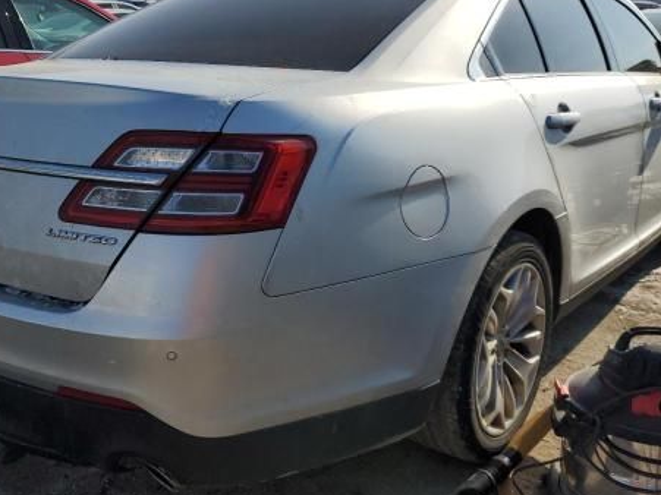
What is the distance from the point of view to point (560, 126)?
2658mm

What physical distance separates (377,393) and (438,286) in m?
0.32

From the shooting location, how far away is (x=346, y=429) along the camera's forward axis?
1.95 metres

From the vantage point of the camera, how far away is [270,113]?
1.74 metres

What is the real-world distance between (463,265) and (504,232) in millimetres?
247

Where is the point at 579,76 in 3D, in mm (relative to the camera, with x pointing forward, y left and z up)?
(3050, -959, 658)

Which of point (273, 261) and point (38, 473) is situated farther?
point (38, 473)

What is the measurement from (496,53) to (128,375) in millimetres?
1594

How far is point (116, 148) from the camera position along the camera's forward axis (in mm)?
1720

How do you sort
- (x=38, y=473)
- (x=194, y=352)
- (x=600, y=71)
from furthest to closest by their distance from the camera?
(x=600, y=71), (x=38, y=473), (x=194, y=352)

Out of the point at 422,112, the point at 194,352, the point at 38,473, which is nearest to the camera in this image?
the point at 194,352

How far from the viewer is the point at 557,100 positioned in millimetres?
2711

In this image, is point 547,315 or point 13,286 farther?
point 547,315

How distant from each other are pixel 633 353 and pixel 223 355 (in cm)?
116

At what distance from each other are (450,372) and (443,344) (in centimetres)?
17

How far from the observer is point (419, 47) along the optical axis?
229cm

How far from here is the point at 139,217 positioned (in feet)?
5.50

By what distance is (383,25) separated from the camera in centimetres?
238

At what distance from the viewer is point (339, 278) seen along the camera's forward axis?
1.80 metres

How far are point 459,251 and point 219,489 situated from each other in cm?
108

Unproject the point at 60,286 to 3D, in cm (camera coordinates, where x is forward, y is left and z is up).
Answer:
(176, 61, -9)

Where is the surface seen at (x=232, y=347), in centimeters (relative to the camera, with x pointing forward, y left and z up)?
(168, 21, -22)

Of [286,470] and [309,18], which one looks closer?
[286,470]
